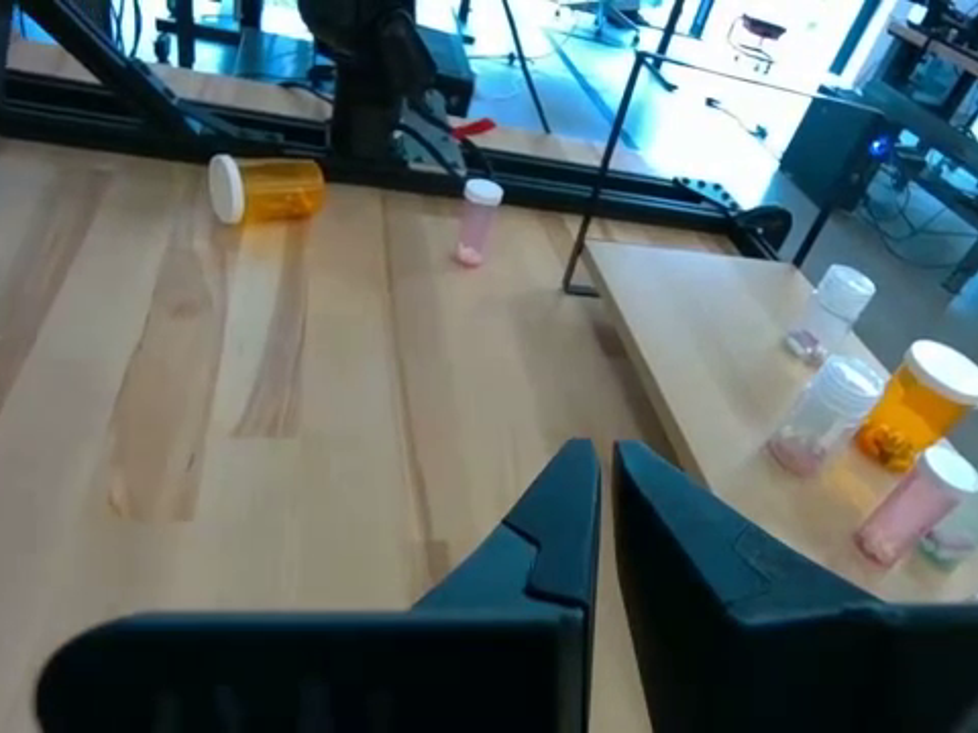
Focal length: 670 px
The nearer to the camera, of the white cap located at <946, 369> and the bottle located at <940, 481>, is the bottle.
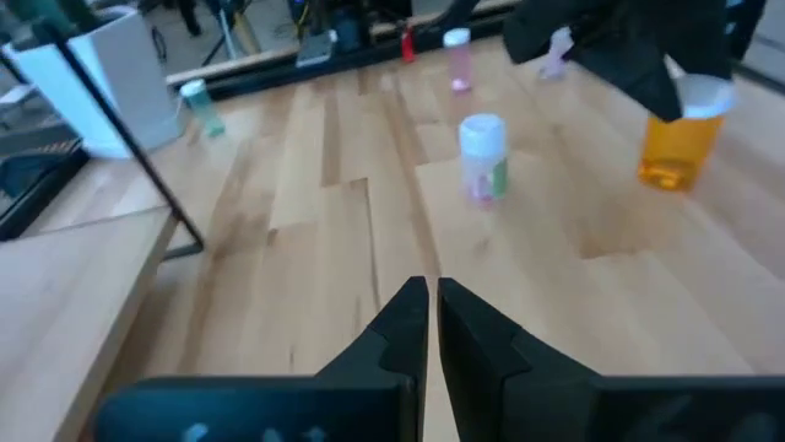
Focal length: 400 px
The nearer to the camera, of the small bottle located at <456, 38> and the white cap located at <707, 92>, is the white cap.
